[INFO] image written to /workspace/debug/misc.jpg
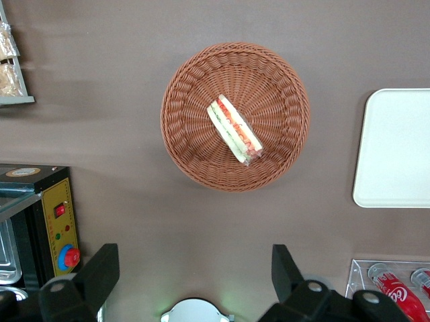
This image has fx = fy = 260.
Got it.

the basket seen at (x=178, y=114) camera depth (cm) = 54
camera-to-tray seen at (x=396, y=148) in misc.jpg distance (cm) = 57
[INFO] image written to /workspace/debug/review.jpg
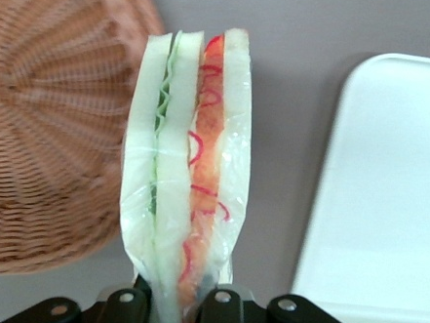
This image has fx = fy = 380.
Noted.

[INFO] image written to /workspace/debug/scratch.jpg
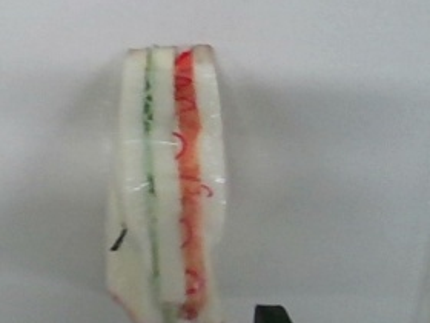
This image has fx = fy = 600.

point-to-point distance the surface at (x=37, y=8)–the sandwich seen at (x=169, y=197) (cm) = 13
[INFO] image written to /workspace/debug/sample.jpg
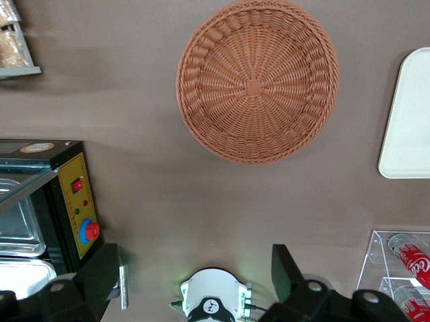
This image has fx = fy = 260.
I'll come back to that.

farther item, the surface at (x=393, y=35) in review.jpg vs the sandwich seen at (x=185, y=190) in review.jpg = surface at (x=393, y=35) in review.jpg
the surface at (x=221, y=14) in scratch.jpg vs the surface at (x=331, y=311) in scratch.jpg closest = surface at (x=221, y=14) in scratch.jpg
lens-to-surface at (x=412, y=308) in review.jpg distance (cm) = 39
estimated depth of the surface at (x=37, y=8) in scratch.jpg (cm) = 30
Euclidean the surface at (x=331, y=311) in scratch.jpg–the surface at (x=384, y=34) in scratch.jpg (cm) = 17
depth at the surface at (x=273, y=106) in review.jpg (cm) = 31
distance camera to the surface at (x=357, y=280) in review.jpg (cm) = 38
